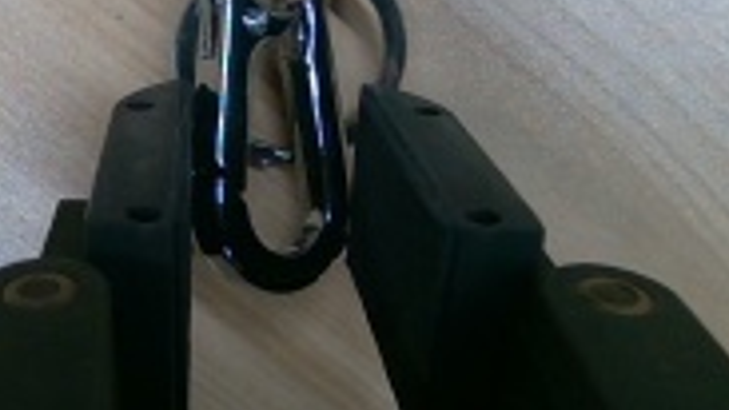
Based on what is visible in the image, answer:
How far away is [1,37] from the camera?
4.23 inches

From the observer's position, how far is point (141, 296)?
0.074 meters

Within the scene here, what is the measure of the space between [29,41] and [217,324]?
47mm

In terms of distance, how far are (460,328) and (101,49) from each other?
0.061m

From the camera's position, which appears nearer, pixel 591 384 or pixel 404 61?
pixel 591 384

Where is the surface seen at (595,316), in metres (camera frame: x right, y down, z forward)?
(0.018, 0.009, 0.075)

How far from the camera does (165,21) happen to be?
4.22 inches

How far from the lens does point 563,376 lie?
0.072 meters

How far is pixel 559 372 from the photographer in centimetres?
7.3

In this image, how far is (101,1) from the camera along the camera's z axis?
10.9 cm

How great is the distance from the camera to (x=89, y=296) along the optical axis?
6.9 centimetres

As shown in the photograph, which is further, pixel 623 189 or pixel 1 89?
pixel 623 189

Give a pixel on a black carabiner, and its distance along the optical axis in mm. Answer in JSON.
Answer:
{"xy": [221, 145], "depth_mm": 96}

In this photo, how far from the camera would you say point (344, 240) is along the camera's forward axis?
4.04 inches

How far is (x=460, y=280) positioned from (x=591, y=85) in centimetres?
5.7

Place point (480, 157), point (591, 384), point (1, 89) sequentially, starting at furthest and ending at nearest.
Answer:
point (1, 89) > point (480, 157) > point (591, 384)

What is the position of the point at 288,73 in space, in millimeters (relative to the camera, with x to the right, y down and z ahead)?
(-9, -15, 99)
